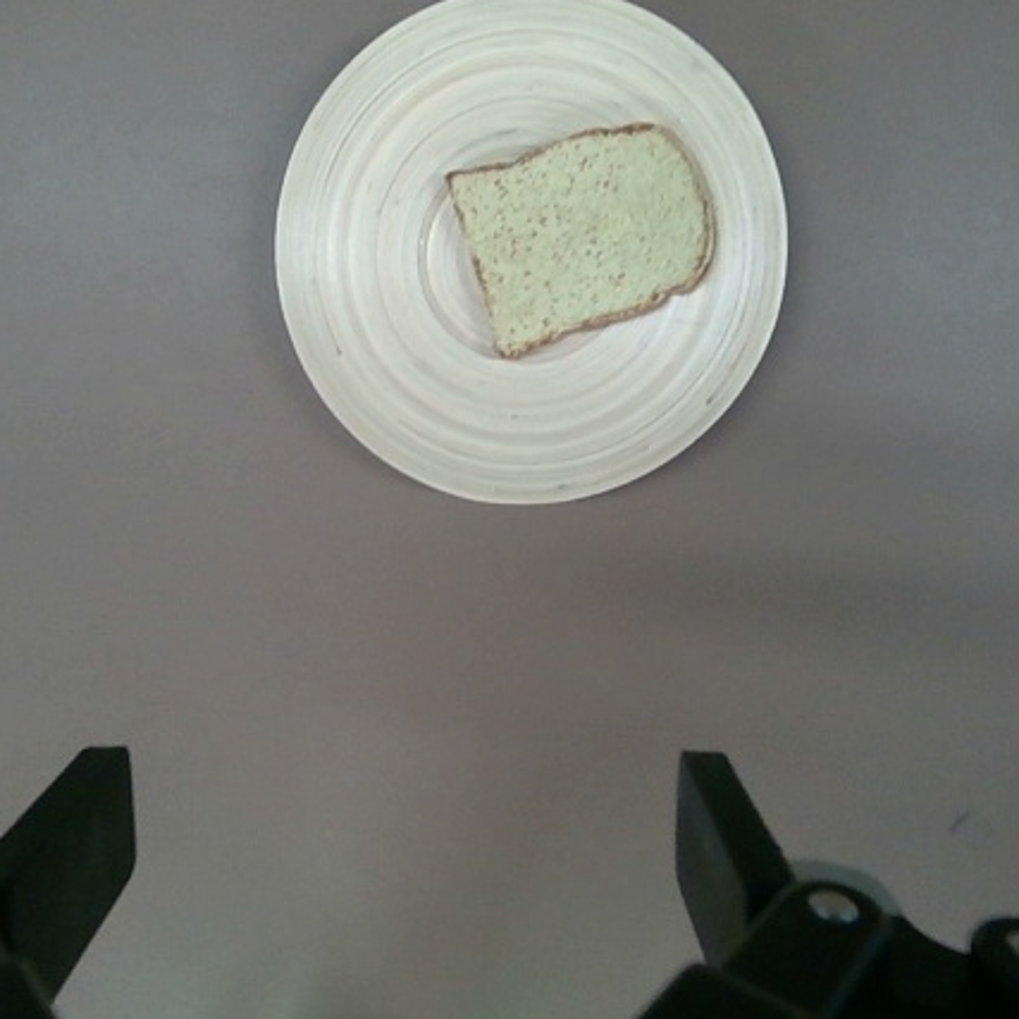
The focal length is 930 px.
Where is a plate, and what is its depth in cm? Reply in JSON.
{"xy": [490, 75], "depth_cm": 54.9}
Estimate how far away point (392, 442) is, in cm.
58.2
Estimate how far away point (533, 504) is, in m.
0.612
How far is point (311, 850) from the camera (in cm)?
66.0
